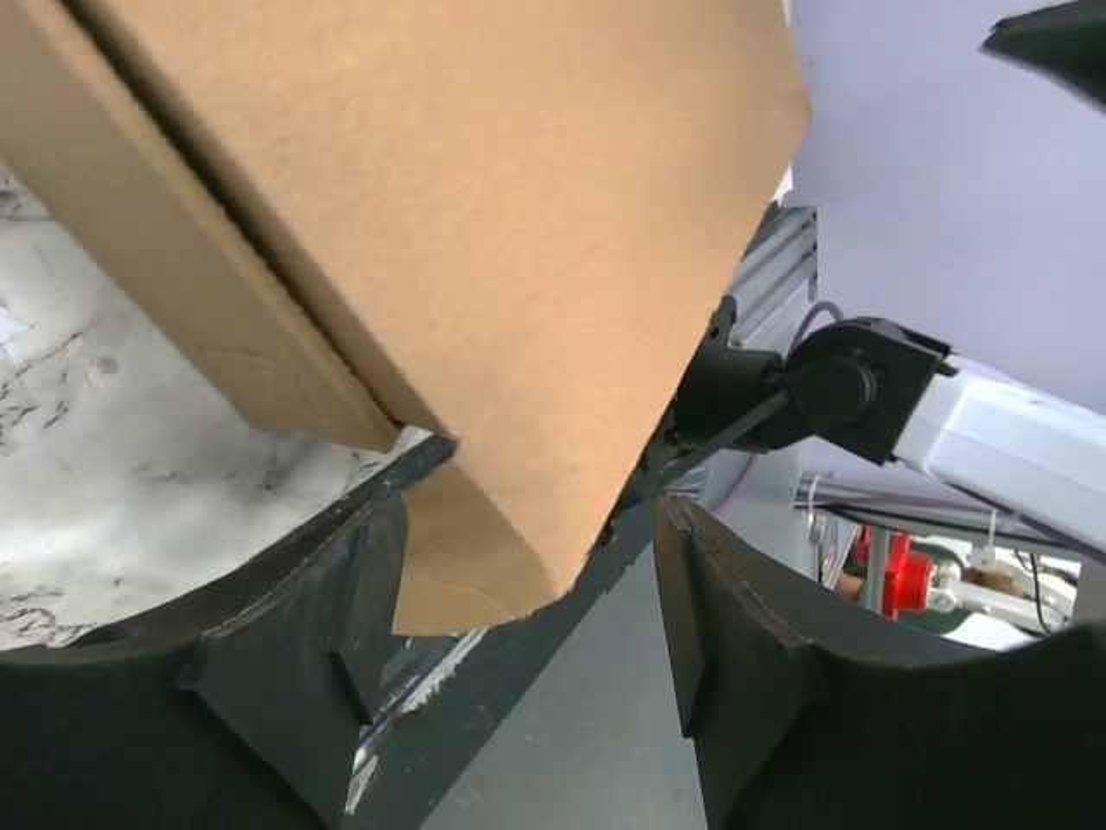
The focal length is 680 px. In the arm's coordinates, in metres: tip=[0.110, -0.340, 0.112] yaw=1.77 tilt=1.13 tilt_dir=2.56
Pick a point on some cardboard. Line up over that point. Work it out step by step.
Cardboard: at (508, 197)
Where the gripper would land: (439, 490)
Offset right in the picture ≈ 0.023 m
Offset up in the picture ≈ 0.070 m
Picture right, in the arm's axes = (cos(yaw), sin(yaw)) = (cos(1.77), sin(1.77)) = (-0.198, 0.980)
Picture up, in the arm's axes = (-sin(yaw), cos(yaw)) = (-0.980, -0.198)
Move = offset right × picture right + offset up × picture up = 0.023 × (-0.198, 0.980) + 0.070 × (-0.980, -0.198) = (-0.073, 0.009) m
Goal = tip + move = (0.110, -0.340) + (-0.073, 0.009) = (0.037, -0.331) m
Length of the move = √((-0.073)² + 0.009²) = 0.074 m
Lined up before the move (within 0.02 m)? 0.074 ≥ 0.02, so no
